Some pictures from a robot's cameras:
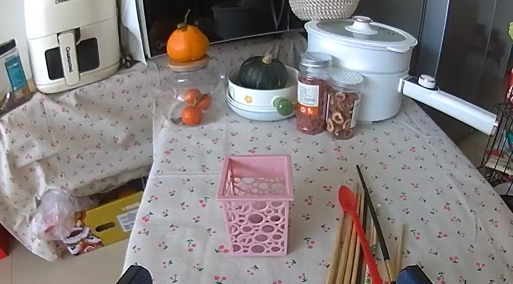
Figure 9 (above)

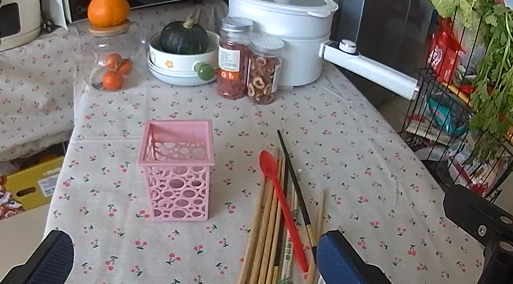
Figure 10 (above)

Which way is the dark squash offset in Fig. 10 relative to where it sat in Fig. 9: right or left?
left
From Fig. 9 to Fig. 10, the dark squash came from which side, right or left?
right
